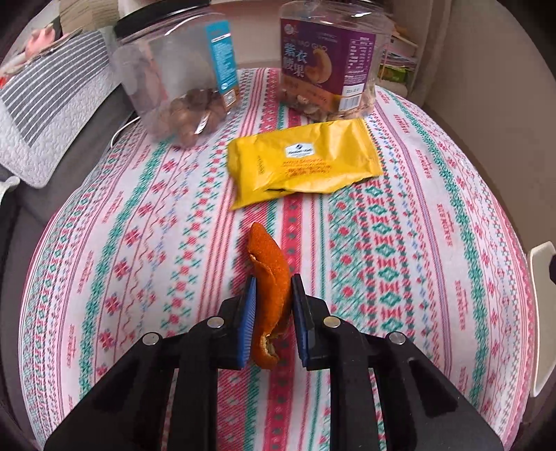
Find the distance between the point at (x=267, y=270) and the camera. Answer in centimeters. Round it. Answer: About 11 centimeters from the camera.
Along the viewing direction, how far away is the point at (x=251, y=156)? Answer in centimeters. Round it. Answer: It's about 16 centimeters away.
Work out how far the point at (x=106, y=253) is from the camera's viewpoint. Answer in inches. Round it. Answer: It's about 6 inches away.
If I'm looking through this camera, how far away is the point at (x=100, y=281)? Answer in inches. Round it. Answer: It's 5 inches away.
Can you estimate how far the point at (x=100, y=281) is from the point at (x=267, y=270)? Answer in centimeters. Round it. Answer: Close to 14 centimeters.
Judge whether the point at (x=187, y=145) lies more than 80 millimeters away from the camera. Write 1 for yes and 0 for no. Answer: 1
